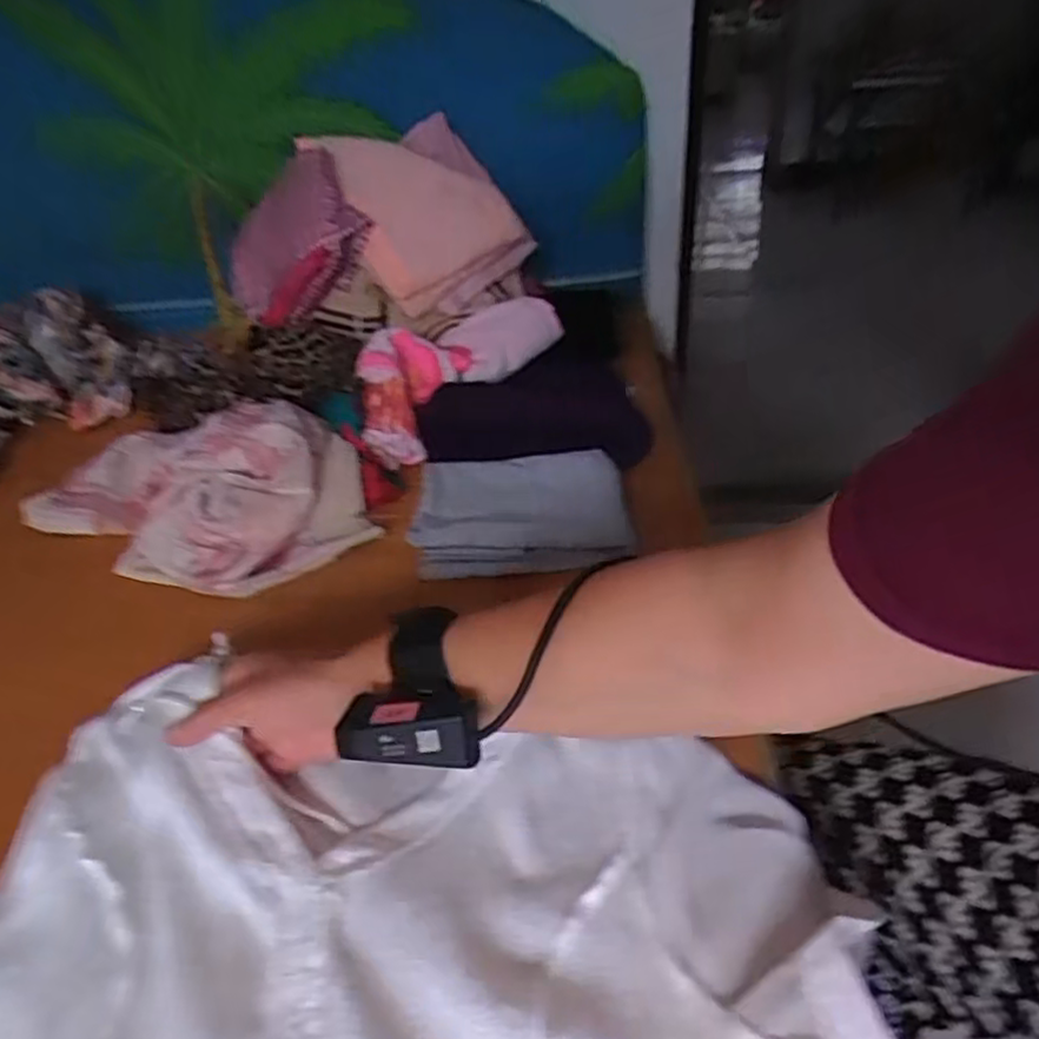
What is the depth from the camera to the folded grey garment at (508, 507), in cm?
68.0
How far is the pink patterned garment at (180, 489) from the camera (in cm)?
70.9
